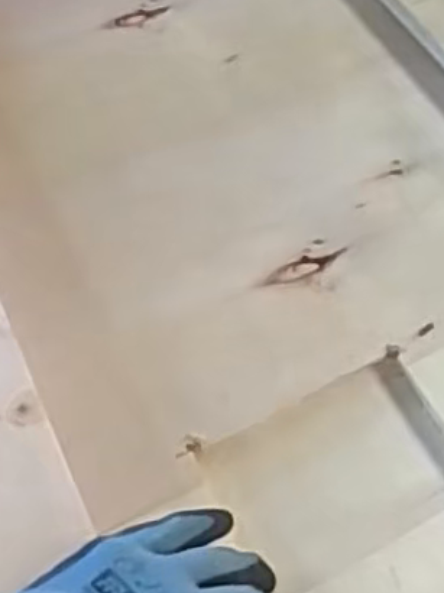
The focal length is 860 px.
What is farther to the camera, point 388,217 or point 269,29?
point 269,29

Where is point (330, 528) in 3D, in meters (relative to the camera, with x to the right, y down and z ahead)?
(0.060, 0.129, 0.516)

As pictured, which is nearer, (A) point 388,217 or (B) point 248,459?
(B) point 248,459

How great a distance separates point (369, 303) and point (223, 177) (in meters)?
0.132

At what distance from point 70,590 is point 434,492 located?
0.810 ft

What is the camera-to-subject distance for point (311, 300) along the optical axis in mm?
569

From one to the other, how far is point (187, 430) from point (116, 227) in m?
0.144

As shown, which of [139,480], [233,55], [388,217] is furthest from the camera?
[233,55]

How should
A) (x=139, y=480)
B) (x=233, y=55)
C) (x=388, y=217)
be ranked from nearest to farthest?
(x=139, y=480) < (x=388, y=217) < (x=233, y=55)

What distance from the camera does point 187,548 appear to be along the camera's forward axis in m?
0.405

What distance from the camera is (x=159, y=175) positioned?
0.598m

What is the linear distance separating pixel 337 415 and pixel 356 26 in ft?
1.040

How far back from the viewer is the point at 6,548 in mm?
410

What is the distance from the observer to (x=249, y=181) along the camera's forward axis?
1.971 feet

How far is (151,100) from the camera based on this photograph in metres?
0.628

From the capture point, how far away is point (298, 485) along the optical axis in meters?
0.521

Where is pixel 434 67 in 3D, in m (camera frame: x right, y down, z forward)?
(0.163, -0.176, 0.651)

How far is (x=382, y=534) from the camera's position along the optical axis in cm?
51.8

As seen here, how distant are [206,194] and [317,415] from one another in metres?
0.167

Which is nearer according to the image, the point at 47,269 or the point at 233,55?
the point at 47,269

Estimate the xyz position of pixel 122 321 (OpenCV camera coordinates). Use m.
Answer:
(-0.063, 0.015, 0.543)

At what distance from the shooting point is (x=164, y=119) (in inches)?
24.47

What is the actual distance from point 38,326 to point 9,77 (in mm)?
212
